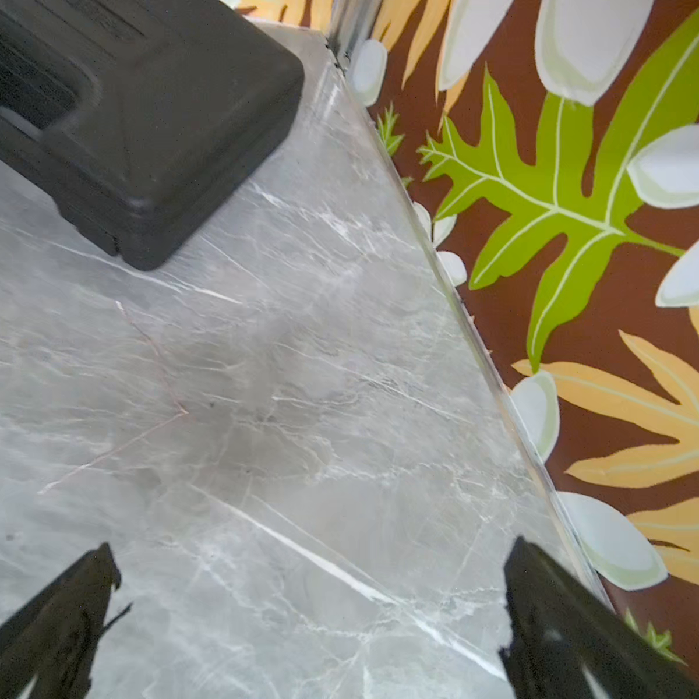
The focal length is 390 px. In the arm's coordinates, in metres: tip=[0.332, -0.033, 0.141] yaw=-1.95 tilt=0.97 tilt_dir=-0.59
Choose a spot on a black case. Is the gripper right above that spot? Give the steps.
Black case: at (83, 108)
Spot straight below the gripper: (231, 566)
Error right in the image ≈ -0.107 m
Error up in the image ≈ 0.204 m
Image right, in the arm's axes = (cos(yaw), sin(yaw)) = (cos(-1.95), sin(-1.95)) = (-0.370, -0.929)
Image up, in the arm's axes = (-sin(yaw), cos(yaw)) = (0.929, -0.370)
Move = error right × image right + error up × image up = -0.107 × (-0.370, -0.929) + 0.204 × (0.929, -0.370) = (0.229, 0.024) m
New position = tip + move = (0.332, -0.033) + (0.229, 0.024) = (0.561, -0.009) m
Length of the move = √(0.229² + 0.024²) = 0.230 m
Lined up (within 0.02 m)? 0.230 ≥ 0.02, so no
